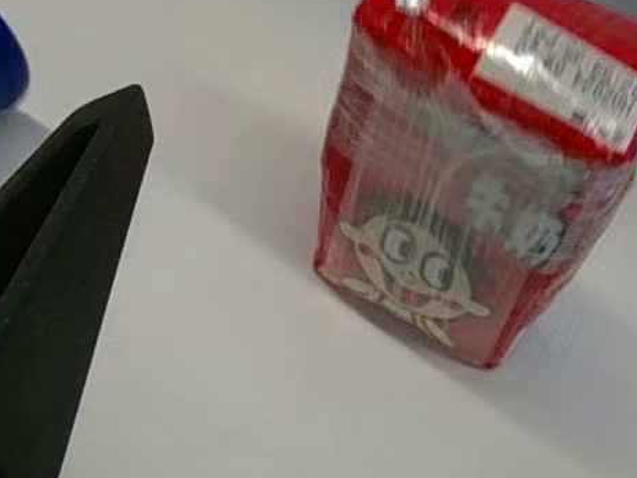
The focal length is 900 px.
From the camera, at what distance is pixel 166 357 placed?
0.668 ft

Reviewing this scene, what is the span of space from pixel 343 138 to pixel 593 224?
1.94 inches

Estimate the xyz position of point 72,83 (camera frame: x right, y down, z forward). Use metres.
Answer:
(-0.063, -0.041, 0.235)

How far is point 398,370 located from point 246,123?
0.07 meters

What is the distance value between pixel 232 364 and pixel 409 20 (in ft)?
0.31

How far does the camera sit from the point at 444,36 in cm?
13.8

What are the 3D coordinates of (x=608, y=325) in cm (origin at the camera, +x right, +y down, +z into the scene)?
(7.1, 2.1, 21.4)

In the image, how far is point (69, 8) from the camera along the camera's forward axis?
24.6 centimetres

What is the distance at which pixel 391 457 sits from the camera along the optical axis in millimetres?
197

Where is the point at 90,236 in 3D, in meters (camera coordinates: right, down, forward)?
(-0.027, -0.001, 0.110)

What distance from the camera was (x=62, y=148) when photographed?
11.2 cm

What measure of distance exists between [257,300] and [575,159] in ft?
0.32

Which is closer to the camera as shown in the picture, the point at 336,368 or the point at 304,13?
the point at 336,368

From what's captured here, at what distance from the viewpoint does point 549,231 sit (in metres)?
0.15

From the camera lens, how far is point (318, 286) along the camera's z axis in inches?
8.41

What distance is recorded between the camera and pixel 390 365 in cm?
20.6

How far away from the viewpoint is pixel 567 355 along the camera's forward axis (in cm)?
21.0

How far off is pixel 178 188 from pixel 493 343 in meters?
0.09

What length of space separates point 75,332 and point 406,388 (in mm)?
111

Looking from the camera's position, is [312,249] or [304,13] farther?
[304,13]
